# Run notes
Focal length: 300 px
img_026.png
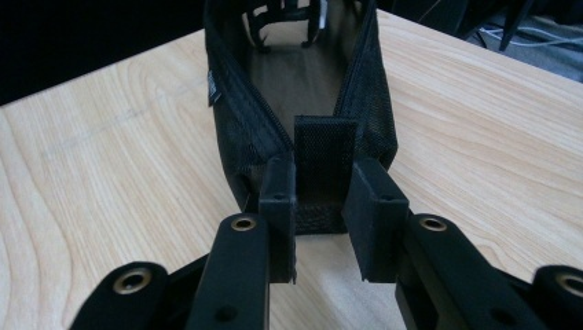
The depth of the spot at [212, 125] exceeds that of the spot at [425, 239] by 5.8 inches.
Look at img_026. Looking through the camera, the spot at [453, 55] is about 10.3 inches away.
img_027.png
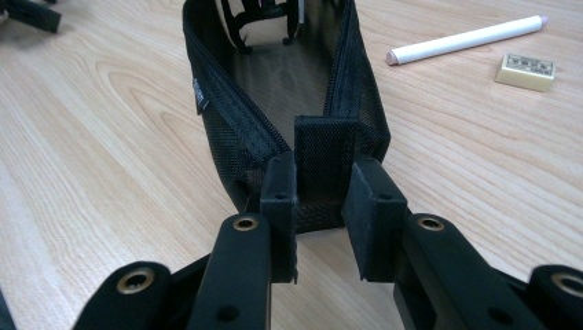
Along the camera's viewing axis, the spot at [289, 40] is 10.6 inches out.
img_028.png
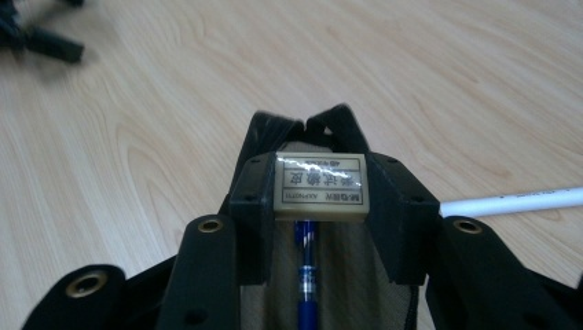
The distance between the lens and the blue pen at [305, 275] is 7.3 inches.
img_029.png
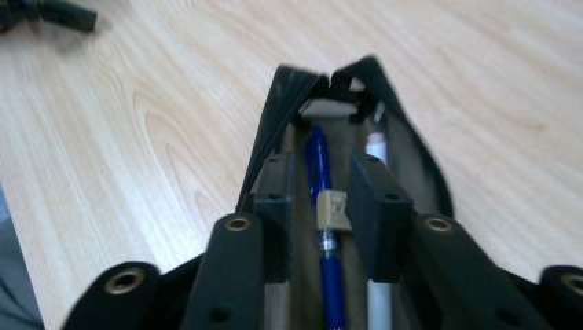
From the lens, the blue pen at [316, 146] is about 8.5 inches away.
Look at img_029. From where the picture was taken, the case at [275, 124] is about 5.7 inches away.
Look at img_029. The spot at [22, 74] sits 11.2 inches from the camera.
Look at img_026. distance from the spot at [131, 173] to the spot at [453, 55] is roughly 10.8 inches
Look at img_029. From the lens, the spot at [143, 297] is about 2.1 inches away.
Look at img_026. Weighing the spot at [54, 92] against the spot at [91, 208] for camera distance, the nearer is the spot at [91, 208].
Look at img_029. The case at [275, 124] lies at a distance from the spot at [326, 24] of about 6.6 inches.
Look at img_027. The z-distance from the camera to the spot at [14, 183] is 7.6 inches.
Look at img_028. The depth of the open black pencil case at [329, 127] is 7.4 inches.
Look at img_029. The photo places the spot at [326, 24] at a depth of 10.6 inches.
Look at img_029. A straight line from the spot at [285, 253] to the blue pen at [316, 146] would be 5.6 inches long.
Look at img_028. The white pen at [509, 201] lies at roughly 8.1 inches from the camera.
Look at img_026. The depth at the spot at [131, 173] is 7.3 inches.
